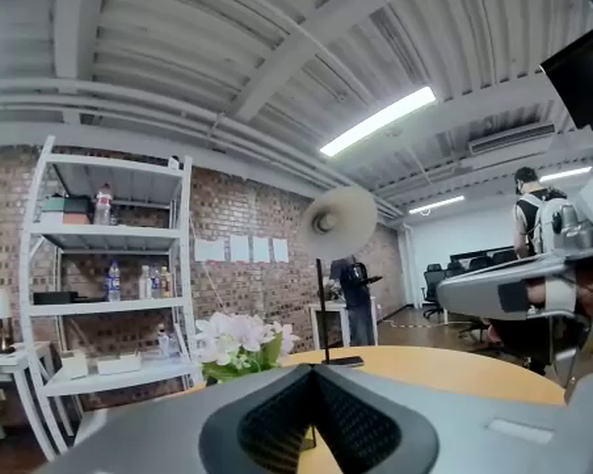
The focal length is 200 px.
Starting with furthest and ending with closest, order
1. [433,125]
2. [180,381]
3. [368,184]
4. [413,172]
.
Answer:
1. [368,184]
2. [413,172]
3. [433,125]
4. [180,381]

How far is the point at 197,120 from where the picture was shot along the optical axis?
1701mm

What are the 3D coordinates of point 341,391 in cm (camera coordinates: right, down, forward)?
(1.9, 6.5, 6.6)

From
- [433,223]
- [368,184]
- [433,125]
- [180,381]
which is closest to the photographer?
[180,381]

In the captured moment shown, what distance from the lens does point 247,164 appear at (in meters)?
2.400

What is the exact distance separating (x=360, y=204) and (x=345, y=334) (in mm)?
2119

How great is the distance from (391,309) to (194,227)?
14.217 ft

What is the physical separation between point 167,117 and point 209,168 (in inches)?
26.62

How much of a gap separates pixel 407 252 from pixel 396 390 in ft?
18.330

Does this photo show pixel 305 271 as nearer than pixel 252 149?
No

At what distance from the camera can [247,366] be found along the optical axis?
26.4 centimetres

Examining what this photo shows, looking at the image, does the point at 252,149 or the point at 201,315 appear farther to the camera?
the point at 252,149

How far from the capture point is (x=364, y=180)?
3.685 meters

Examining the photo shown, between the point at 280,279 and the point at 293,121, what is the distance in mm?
1893

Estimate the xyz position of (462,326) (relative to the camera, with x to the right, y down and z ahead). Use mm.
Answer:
(2778, 1405, 2449)

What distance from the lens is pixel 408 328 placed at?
2.902 metres

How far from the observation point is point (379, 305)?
3758 millimetres

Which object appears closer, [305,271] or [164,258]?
[164,258]

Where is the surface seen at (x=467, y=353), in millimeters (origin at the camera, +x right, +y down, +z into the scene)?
(576, 373, 453)

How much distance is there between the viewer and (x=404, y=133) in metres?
2.168

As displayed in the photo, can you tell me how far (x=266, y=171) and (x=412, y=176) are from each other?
2.555m

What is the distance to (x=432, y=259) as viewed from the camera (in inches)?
168.47

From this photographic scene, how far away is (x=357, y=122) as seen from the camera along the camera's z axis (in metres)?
1.634
